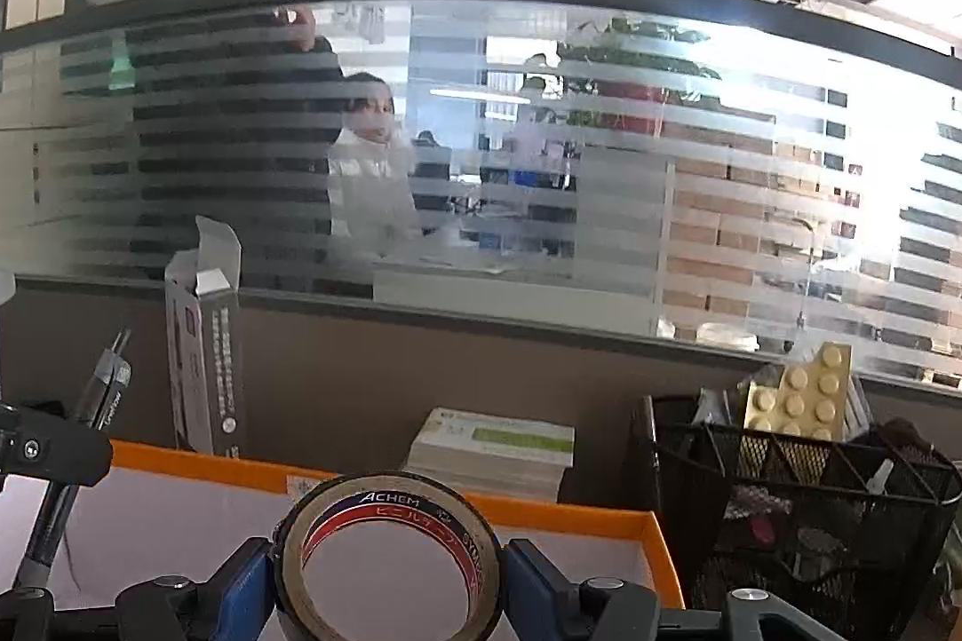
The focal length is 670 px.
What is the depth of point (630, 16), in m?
0.319
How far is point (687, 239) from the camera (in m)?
0.355
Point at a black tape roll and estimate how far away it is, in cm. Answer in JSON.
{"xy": [410, 501], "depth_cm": 14.7}
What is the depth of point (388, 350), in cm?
42.5
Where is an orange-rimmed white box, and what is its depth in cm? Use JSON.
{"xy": [169, 512], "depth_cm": 29.1}
